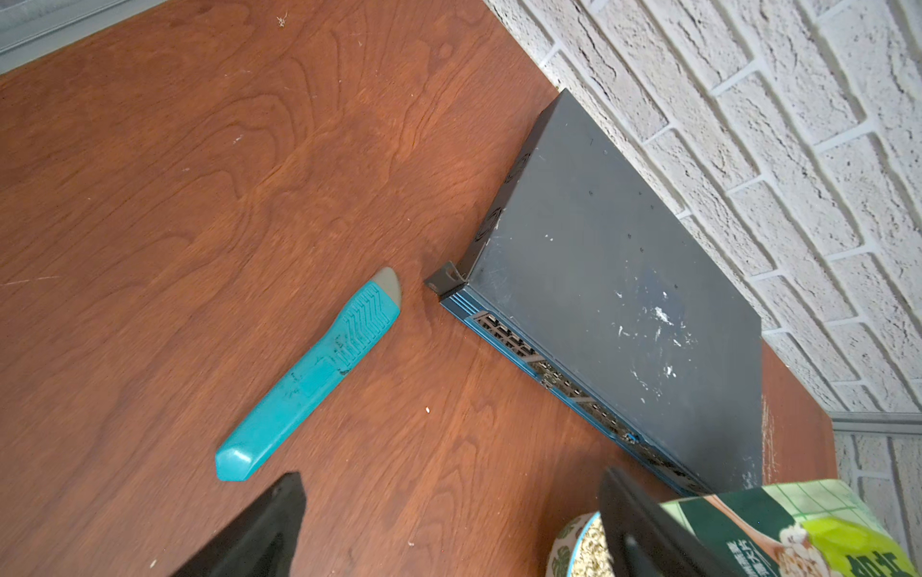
Best lateral move for the gripper to line up with the teal cutter: left.
Compared with the dark network box at <584, 281>, the jaws are further to the left in the image.
